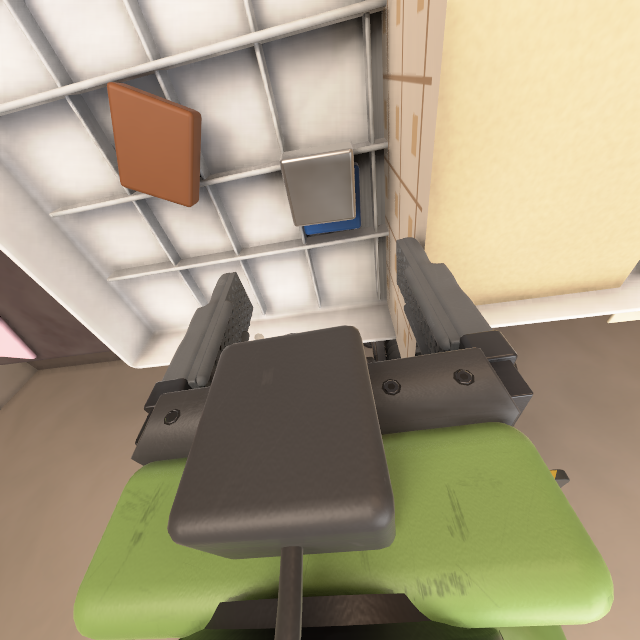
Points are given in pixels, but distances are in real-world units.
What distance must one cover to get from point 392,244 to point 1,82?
29.4cm

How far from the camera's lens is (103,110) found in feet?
0.620

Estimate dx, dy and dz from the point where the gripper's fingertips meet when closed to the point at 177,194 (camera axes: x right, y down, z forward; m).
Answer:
(-0.102, -0.065, 0.037)

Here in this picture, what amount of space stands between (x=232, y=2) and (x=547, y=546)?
0.858ft

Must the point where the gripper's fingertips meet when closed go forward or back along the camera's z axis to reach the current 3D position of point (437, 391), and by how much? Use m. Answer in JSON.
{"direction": "back", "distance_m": 0.092}

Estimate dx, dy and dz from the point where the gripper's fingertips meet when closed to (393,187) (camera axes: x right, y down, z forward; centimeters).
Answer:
(5.2, -6.7, 3.0)

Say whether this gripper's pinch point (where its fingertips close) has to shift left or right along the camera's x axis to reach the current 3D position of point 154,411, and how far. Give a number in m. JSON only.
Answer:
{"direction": "left", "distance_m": 0.047}

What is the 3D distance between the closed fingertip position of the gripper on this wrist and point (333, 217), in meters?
0.075

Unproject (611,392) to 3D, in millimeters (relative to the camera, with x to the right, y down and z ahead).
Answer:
(1026, 255, 936)

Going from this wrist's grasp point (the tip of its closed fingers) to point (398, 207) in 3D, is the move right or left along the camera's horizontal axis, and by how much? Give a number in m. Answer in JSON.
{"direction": "right", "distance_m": 0.054}

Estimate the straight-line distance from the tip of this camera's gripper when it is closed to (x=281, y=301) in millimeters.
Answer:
157

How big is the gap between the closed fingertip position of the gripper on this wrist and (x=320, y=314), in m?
0.156

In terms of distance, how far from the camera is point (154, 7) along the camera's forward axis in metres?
0.156

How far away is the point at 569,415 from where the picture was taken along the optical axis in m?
0.908

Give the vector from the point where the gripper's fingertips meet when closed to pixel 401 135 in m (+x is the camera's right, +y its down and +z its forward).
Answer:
(0.046, -0.077, -0.009)

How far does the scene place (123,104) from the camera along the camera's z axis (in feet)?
0.530

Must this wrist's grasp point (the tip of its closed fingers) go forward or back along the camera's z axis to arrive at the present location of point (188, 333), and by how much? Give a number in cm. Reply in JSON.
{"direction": "back", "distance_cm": 3.8}

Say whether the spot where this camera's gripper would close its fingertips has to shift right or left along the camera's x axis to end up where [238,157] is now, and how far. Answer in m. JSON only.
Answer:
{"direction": "left", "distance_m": 0.063}

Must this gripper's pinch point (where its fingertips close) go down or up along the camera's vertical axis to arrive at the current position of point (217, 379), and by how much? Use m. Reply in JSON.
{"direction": "down", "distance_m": 0.037}

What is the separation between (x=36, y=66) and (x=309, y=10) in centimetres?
18.1
